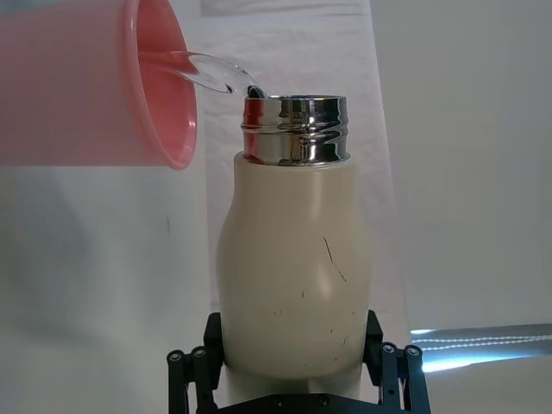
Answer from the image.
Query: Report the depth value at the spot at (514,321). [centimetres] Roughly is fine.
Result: 76 cm.
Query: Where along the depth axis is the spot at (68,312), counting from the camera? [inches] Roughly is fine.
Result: 7 in.
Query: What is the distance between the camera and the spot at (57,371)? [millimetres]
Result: 171 mm.
